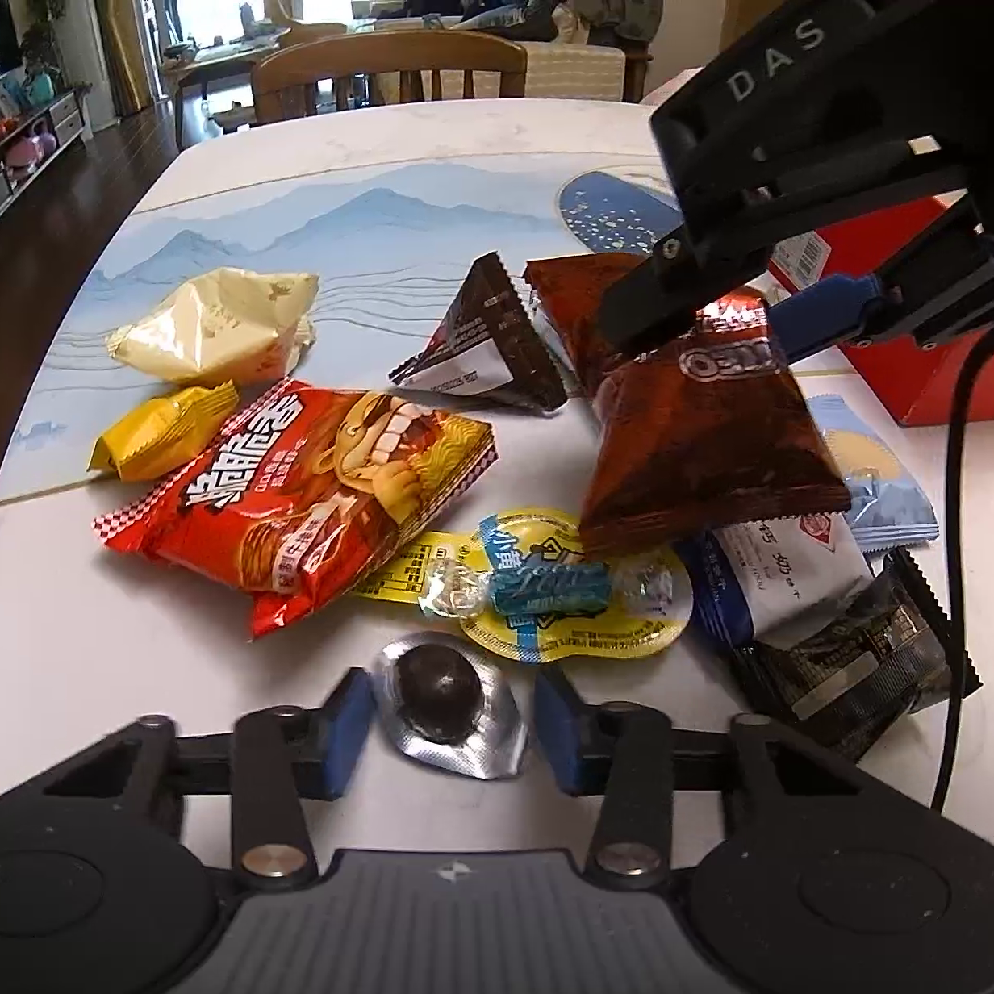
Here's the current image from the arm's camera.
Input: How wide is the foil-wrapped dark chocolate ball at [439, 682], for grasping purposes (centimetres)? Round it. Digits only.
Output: 2
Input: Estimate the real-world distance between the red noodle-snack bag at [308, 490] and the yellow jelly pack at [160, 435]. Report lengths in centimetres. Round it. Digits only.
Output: 7
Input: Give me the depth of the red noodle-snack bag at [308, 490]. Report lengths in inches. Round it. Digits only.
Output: 7
